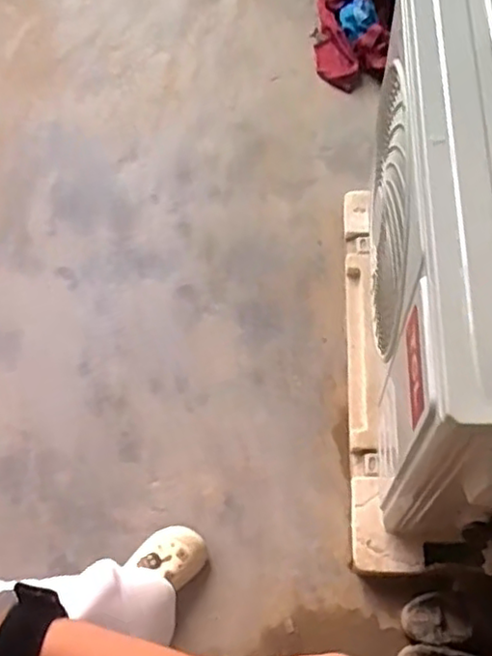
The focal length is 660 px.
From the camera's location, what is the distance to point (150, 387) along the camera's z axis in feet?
4.544

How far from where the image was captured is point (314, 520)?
3.996 feet

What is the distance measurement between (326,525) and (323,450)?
0.485 feet

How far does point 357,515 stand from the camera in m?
1.170

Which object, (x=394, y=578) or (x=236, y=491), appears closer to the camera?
(x=394, y=578)

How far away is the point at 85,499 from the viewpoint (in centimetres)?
127.3

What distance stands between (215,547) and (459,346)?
2.295 feet

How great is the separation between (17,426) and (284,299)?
612 mm

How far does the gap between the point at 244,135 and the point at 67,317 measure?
0.621m

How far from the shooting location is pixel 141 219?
1.556m

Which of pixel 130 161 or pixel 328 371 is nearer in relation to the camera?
pixel 328 371

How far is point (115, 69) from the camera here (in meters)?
1.839

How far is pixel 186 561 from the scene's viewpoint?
1146 millimetres

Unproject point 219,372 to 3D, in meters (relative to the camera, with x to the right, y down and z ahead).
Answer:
(-0.054, 0.096, 1.395)

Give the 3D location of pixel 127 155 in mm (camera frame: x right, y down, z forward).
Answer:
(-274, -402, 1648)

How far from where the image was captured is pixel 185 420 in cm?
135.4

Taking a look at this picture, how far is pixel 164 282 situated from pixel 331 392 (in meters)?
0.451

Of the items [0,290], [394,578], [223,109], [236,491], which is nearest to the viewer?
[394,578]

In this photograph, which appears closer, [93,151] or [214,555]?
[214,555]

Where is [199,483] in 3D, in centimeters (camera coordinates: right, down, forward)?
(-9.1, 30.5, 127.9)

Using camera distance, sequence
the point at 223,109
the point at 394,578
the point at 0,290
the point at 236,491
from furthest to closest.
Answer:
the point at 223,109 → the point at 0,290 → the point at 236,491 → the point at 394,578

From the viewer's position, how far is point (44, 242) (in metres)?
1.544

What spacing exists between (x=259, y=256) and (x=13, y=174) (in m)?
0.574
